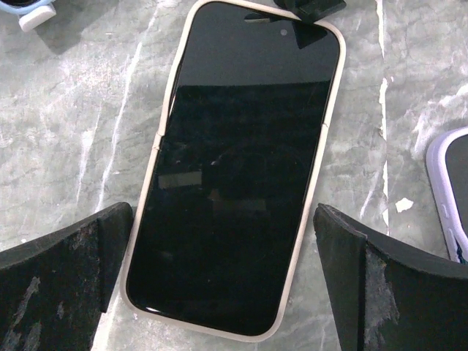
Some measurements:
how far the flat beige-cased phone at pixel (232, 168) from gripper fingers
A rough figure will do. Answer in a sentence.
From the fingertips, the distance to the flat beige-cased phone at pixel (232, 168) comes to 0.02 meters.
